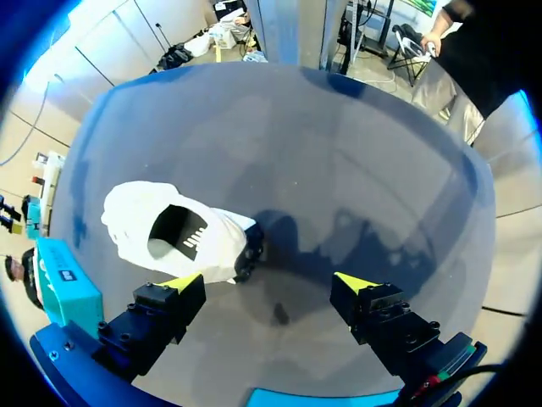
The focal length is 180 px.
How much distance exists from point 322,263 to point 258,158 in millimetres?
180

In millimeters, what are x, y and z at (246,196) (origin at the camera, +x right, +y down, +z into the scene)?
(-34, -16, 257)

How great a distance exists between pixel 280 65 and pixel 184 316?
1.457ft

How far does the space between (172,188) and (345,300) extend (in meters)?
0.29

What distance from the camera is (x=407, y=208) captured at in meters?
0.23

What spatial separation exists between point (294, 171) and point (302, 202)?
0.05 meters

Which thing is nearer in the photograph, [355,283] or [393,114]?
[355,283]

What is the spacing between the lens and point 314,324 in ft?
0.70

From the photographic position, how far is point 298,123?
10.72 inches

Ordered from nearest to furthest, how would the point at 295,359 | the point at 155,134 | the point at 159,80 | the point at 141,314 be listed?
the point at 141,314, the point at 295,359, the point at 155,134, the point at 159,80

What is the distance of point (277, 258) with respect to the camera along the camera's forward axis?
23.8 centimetres

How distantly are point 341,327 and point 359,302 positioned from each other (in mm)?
203

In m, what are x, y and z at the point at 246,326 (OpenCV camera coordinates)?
(-0.034, 0.177, 0.223)

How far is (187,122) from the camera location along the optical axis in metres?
0.30

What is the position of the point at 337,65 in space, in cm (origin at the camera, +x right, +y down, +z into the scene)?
(58.3, -121.5, 109.4)

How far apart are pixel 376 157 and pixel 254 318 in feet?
1.03

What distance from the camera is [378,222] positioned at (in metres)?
0.23

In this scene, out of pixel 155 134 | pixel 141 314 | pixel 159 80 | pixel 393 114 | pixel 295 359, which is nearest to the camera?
pixel 141 314

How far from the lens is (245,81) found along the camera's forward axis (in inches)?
11.93

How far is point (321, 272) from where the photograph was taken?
0.23 metres

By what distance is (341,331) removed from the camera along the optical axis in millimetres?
207

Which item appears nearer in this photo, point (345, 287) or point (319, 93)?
point (345, 287)

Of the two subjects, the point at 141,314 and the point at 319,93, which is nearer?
the point at 141,314
